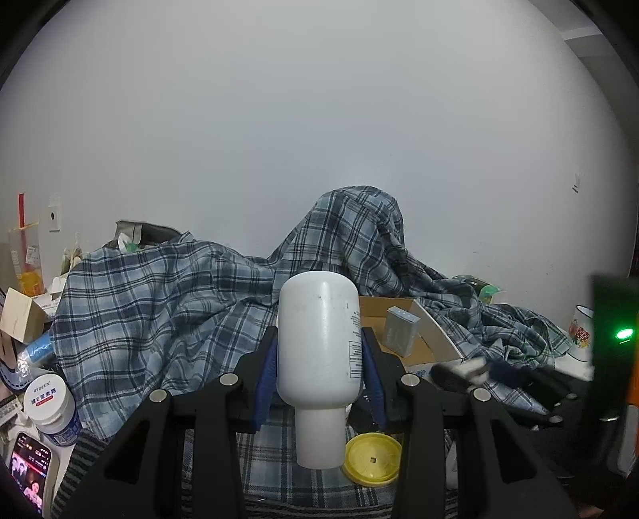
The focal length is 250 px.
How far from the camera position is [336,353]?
0.098 m

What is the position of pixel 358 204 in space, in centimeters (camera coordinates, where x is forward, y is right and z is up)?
(42.7, 7.0, 11.6)

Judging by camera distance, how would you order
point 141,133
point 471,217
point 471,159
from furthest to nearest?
point 471,217
point 471,159
point 141,133

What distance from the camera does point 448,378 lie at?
15.0cm

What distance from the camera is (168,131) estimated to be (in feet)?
1.475

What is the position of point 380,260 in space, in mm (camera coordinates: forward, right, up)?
(441, 112, 15)

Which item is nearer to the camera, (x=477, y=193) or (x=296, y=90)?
(x=296, y=90)

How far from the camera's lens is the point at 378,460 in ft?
0.544

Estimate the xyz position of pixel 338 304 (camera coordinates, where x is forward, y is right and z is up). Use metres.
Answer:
(0.107, 0.008, -0.015)

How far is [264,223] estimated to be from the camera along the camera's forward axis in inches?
21.98

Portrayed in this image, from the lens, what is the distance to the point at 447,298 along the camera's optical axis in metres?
0.453

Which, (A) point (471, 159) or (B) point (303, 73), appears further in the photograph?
(A) point (471, 159)

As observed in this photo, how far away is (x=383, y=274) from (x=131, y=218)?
2.092ft

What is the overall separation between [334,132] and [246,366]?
1.820 ft

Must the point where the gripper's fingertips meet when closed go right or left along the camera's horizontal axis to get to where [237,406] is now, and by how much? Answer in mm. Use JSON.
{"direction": "left", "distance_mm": 26}

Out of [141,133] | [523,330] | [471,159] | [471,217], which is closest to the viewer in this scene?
[523,330]

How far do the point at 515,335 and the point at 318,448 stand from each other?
0.408 metres

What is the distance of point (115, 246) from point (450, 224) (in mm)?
793

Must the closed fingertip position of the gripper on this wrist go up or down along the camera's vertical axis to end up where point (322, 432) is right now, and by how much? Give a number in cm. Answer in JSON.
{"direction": "down", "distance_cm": 3.5}

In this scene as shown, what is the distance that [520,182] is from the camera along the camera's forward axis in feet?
1.935

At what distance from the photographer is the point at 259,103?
463 mm

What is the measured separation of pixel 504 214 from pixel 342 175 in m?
0.556

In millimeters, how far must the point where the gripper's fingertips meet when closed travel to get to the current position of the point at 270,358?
40

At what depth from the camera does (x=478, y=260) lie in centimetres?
66.2

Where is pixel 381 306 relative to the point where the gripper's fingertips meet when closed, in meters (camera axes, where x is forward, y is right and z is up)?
(0.304, 0.113, -0.033)

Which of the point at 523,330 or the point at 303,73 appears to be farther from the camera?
the point at 303,73

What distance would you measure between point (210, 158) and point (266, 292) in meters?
0.345
